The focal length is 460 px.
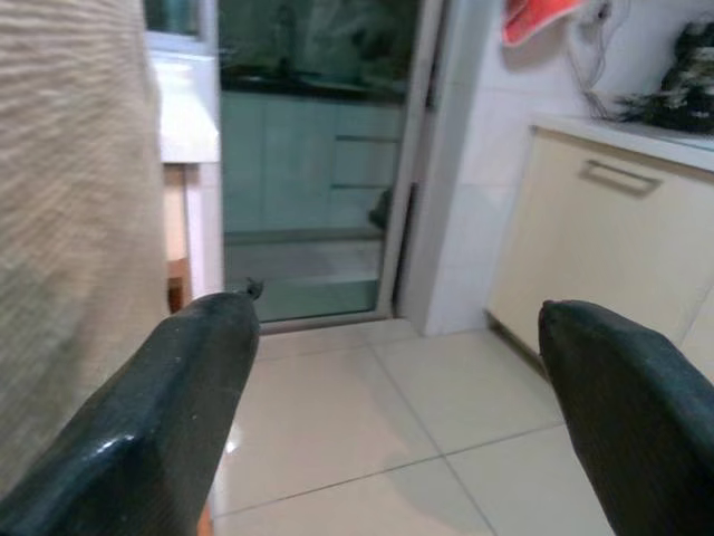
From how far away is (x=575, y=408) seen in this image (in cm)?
8.6

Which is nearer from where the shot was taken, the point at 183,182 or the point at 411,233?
the point at 183,182

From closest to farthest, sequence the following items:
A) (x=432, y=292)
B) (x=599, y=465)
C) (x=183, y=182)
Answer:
1. (x=599, y=465)
2. (x=183, y=182)
3. (x=432, y=292)

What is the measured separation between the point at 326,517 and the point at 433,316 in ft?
2.23

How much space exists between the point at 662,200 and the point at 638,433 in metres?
1.15

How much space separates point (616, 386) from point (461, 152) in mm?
1221

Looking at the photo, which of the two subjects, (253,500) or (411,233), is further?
(411,233)

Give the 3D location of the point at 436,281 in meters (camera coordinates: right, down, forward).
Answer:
(0.229, 0.042, 1.360)

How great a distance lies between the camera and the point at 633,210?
1063 millimetres

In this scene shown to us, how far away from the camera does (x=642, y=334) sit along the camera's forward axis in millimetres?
75

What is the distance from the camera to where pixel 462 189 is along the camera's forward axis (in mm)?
1264

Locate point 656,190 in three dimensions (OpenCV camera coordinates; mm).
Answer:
(666, -174, 1016)

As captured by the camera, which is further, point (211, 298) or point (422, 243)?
point (422, 243)

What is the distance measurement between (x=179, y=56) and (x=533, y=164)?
36.99 inches

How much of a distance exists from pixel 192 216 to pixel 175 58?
0.54 metres

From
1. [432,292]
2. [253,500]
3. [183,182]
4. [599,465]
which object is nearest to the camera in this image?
[599,465]

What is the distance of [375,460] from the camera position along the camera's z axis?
1032 millimetres

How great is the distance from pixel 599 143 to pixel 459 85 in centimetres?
38.4

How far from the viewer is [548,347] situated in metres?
0.10

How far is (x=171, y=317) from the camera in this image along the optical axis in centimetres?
8.0

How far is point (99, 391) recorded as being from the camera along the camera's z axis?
0.06 meters

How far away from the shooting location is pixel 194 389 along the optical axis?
0.07 m

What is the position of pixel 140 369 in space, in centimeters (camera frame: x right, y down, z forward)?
(-3.1, 1.4, 6.5)
